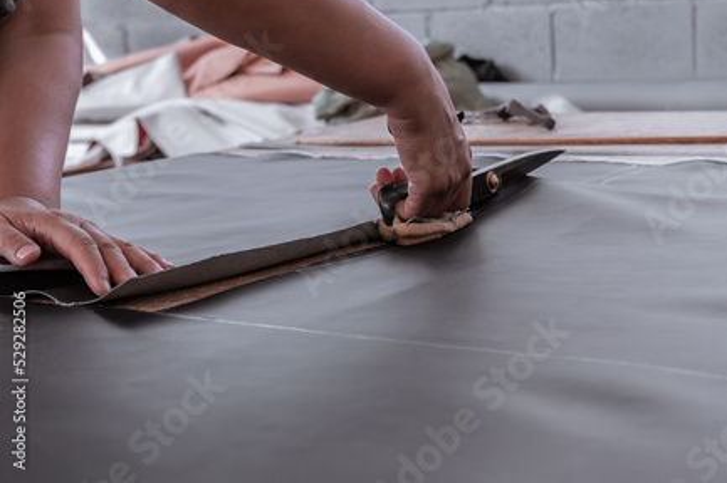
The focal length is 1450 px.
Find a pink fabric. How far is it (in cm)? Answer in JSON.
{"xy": [224, 72], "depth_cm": 422.8}
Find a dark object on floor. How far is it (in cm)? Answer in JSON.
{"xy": [512, 114], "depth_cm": 280.5}
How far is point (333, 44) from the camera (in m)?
1.61
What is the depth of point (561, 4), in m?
4.15
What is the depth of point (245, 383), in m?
1.51
